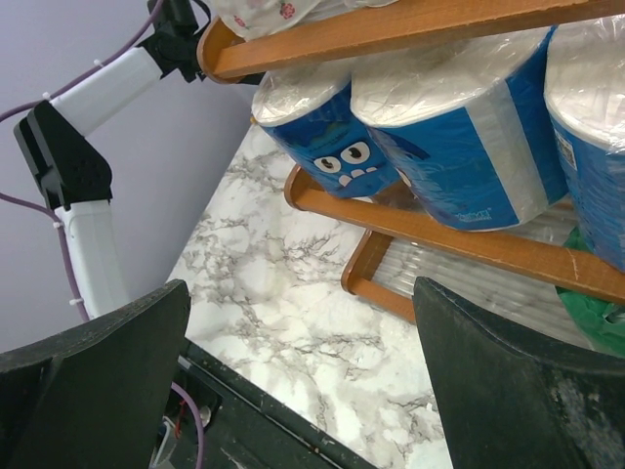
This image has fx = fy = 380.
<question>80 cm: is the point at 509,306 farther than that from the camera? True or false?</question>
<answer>false</answer>
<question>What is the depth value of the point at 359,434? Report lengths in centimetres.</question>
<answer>Along the camera's viewing axis, the point at 359,434 is 39.4 cm out.</answer>
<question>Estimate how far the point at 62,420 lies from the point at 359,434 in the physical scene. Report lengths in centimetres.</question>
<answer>The distance of the point at 359,434 from the point at 62,420 is about 37.3 cm.</answer>
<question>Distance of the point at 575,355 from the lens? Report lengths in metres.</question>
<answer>The point at 575,355 has a depth from the camera of 0.072 m.</answer>
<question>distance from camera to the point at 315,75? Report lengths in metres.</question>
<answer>From where the picture was taken, the point at 315,75 is about 0.258 m away.</answer>
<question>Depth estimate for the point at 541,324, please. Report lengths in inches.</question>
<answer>The range from the camera to the point at 541,324 is 13.3 in.</answer>
